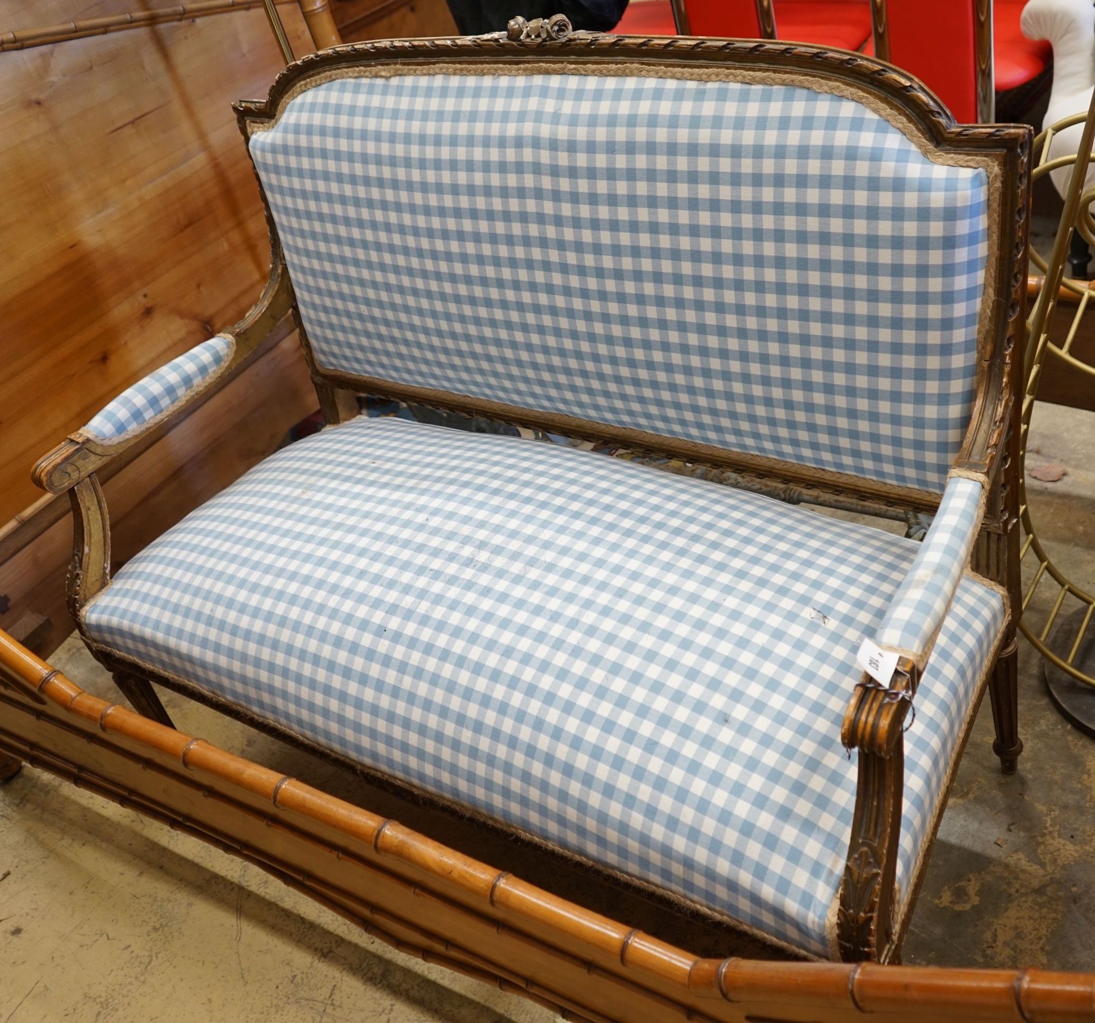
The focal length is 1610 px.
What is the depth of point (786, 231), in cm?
200.0
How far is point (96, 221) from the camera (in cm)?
291.5
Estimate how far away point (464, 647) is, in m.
2.079
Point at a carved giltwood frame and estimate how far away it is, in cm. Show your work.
Position in the image: (977, 453)
Endpoints: (241, 124), (1015, 568)
Span in pixels = sqrt((1015 - 241)**2 + (568 - 124)**2) = 892 px
Real span ~ 110.7 cm
Distance from the camera = focal length * real span / span in pixels = 1610 * 110.7 / 892 = 199.8 cm
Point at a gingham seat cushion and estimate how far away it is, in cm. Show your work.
Position in the image: (558, 649)
Endpoints: (157, 544), (951, 754)
Span in pixels = sqrt((951 - 157)**2 + (754 - 544)**2) = 821 px
Real span ~ 105.8 cm
Distance from the camera = focal length * real span / span in pixels = 1610 * 105.8 / 821 = 207.5 cm
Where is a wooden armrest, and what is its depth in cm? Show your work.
Position in the image: (103, 450)
Endpoints: (44, 489), (291, 294)
Span in pixels = sqrt((291 - 44)**2 + (489 - 294)**2) = 315 px
Real span ~ 47.9 cm
Distance from the camera = focal length * real span / span in pixels = 1610 * 47.9 / 315 = 244.8 cm
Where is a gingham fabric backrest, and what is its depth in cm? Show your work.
Position in the image: (644, 260)
Endpoints: (261, 177), (972, 320)
Span in pixels = sqrt((972 - 261)**2 + (320 - 177)**2) = 725 px
Real span ~ 96.1 cm
Distance from the camera = focal length * real span / span in pixels = 1610 * 96.1 / 725 = 213.4 cm
